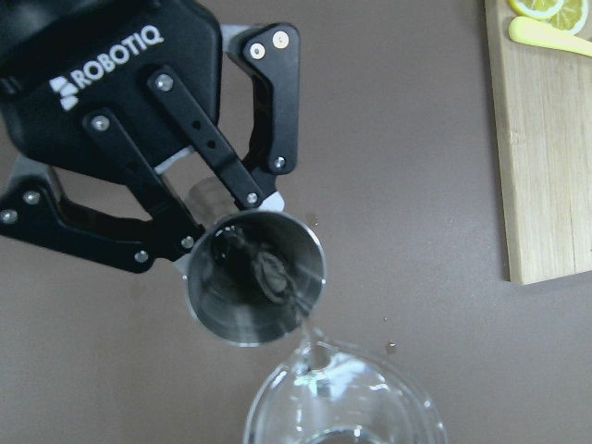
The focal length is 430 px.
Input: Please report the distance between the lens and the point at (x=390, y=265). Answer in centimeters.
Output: Around 40.2 cm.
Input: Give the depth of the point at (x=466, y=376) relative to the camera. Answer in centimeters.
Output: I'd say 42.9 cm.
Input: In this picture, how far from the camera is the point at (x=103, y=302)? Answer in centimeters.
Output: Estimated at 34.5 cm.
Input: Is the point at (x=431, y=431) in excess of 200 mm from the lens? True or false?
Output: True.
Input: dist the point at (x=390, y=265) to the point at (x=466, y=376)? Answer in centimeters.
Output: Just about 14.3 cm.
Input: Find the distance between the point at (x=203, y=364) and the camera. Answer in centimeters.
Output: Approximately 36.7 cm.
